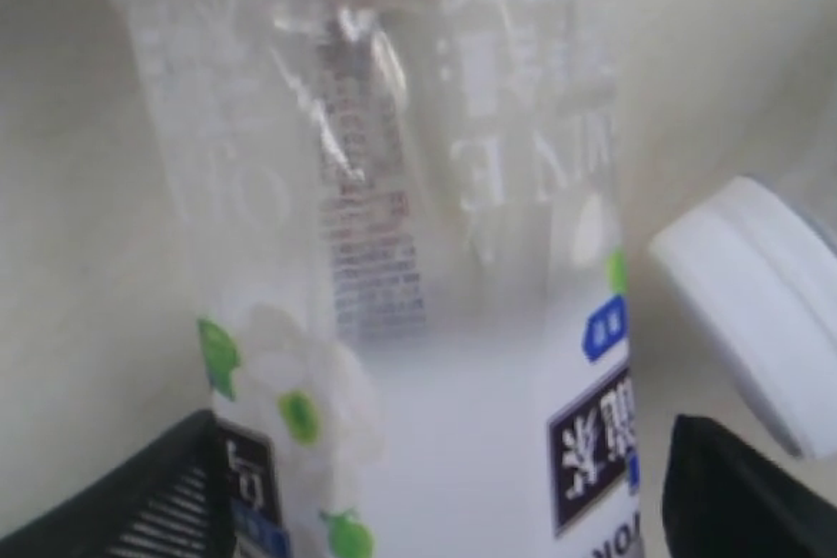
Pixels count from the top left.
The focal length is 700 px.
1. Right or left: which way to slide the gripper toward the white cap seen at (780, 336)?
Right, that's it.
